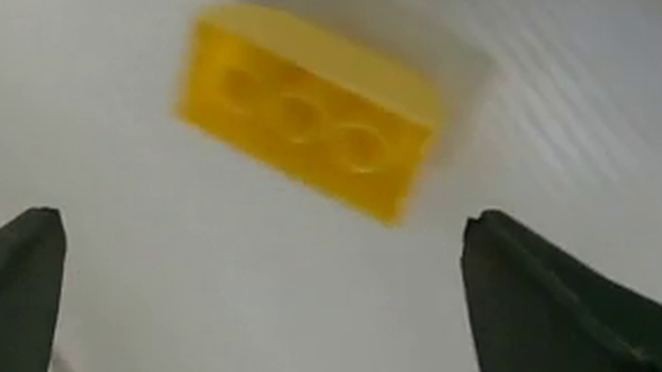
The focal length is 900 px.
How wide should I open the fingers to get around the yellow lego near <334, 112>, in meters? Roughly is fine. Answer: 0.04 m
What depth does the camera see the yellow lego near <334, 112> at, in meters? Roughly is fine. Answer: 0.21 m
